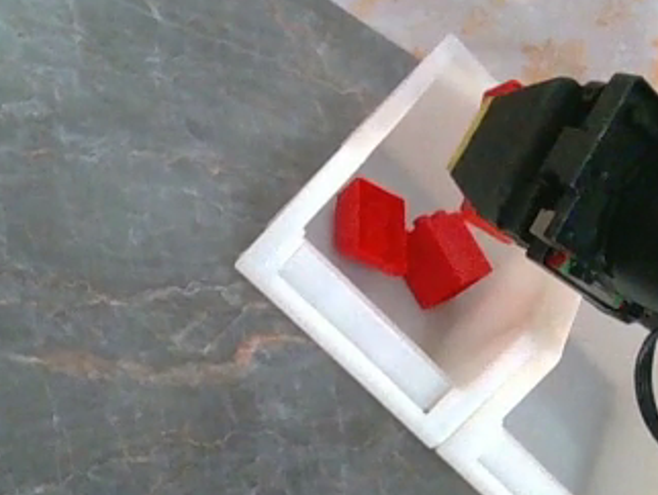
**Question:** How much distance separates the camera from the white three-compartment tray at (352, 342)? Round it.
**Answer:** 34 cm

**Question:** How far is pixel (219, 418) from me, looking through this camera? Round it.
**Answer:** 33 cm

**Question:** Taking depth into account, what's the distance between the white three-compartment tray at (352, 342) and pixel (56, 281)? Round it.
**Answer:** 12 cm

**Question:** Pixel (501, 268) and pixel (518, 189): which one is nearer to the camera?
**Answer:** Pixel (518, 189)

